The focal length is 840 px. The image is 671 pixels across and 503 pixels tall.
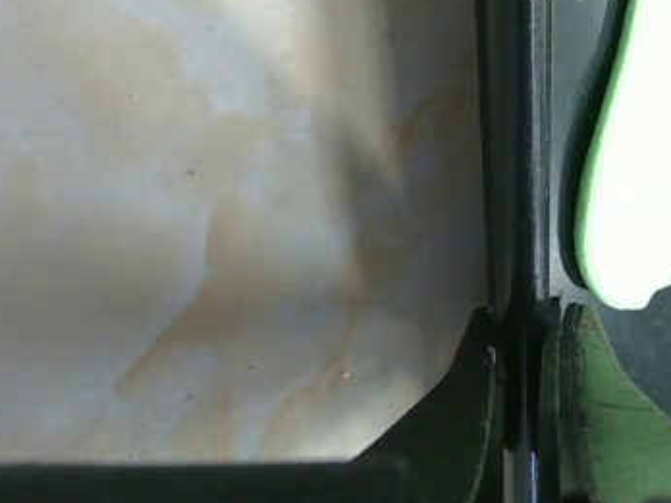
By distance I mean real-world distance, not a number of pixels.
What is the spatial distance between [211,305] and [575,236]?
7.3cm

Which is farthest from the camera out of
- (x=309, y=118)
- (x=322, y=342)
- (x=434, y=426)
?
(x=322, y=342)

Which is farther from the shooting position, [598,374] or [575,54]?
[575,54]

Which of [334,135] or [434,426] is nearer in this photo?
[434,426]

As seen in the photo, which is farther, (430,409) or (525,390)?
(525,390)

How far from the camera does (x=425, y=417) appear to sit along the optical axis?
97 mm

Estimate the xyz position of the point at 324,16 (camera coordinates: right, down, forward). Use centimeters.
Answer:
(-0.1, -3.0, 11.0)

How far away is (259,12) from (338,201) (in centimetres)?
3.1

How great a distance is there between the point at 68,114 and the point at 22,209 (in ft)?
0.038

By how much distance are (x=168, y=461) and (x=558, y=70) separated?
85mm

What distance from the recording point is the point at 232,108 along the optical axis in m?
0.109

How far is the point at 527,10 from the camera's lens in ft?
0.352

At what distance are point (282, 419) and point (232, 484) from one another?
0.338 feet

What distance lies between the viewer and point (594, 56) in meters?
0.139

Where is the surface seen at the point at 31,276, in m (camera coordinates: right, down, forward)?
(-0.033, 0.003, 0.105)

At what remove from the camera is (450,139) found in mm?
131

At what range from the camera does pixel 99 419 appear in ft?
0.393

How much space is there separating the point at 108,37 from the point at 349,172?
0.039 m

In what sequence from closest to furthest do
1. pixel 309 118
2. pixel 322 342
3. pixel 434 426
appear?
pixel 434 426, pixel 309 118, pixel 322 342

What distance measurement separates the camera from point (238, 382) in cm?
13.0

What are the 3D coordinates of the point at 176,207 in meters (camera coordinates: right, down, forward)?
(-0.019, -0.006, 0.111)

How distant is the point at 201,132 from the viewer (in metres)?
0.108

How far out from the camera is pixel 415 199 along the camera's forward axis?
0.436 ft
